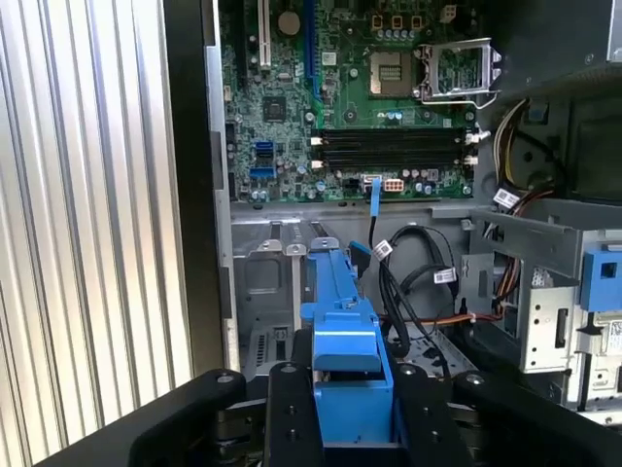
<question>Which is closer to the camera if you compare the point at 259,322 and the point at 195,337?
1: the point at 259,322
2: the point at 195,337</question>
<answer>2</answer>
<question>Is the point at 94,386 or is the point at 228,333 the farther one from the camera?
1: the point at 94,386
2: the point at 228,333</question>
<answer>1</answer>
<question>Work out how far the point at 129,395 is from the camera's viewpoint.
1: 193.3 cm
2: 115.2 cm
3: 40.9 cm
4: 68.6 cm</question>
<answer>3</answer>
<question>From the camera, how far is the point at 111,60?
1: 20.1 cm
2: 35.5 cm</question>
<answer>2</answer>
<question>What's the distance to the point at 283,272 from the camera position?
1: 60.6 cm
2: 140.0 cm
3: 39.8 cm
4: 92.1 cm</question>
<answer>3</answer>
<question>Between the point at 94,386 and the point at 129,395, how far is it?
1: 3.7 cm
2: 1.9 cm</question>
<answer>1</answer>
